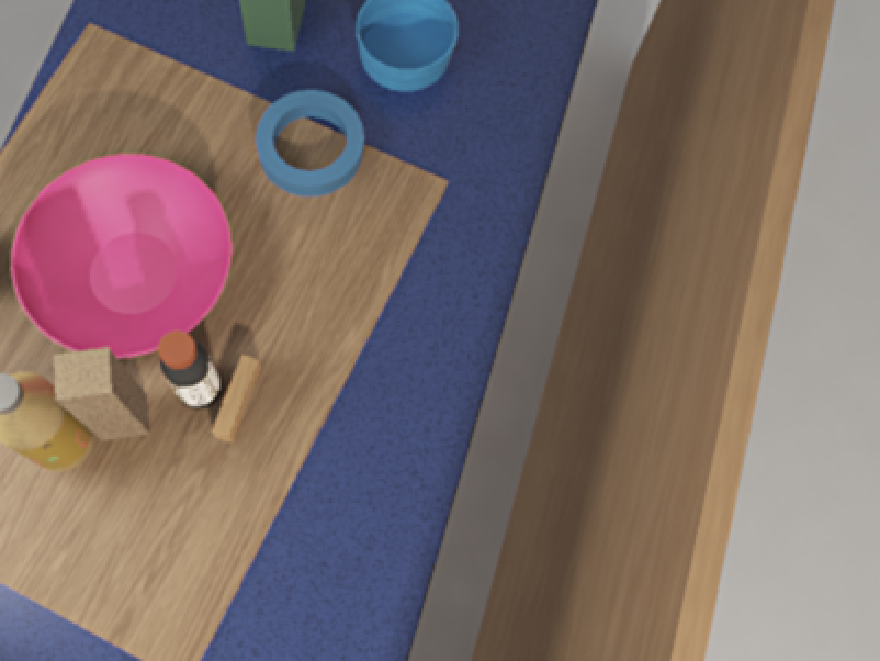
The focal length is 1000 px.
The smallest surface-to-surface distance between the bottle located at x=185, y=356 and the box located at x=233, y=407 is 0.011m.
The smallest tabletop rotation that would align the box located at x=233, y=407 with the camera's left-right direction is 73 degrees.
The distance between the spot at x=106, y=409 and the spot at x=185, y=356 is 0.082m.
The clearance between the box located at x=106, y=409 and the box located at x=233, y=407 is 0.062m.
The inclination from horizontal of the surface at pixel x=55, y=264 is 37 degrees.
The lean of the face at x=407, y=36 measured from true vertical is 90 degrees.
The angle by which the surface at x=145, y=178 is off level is 45 degrees.
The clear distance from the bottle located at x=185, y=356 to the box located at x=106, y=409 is 0.029m.
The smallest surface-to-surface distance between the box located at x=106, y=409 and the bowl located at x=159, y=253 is 0.022m.
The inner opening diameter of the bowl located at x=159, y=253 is 0.204m.
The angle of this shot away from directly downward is 19 degrees.
